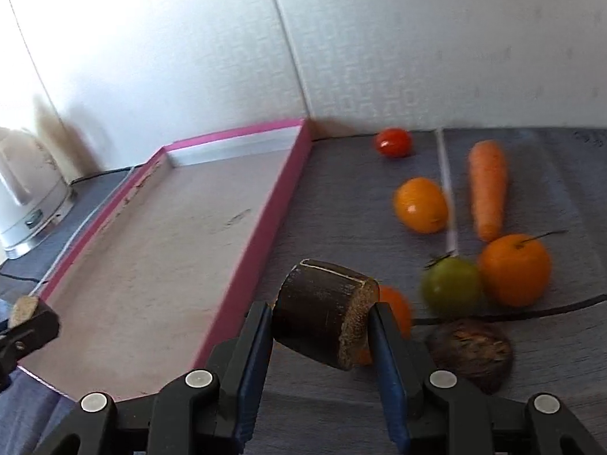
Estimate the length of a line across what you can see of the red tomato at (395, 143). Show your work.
Real size ≈ 3.2 cm
Edge pixels: (374, 143), (413, 143)
Size in pixels = 413 − 374 = 39 px
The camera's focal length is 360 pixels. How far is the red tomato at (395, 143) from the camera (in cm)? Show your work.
Distance from the camera = focal length × real size / size in pixels = 360 × 3.2 / 39 = 29.5 cm
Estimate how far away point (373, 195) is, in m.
0.267
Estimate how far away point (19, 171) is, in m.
0.335
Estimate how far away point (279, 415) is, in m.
0.153
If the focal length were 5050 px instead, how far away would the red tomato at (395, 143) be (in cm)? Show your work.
Distance from the camera = focal length × real size / size in pixels = 5050 × 3.2 / 39 = 414.4 cm
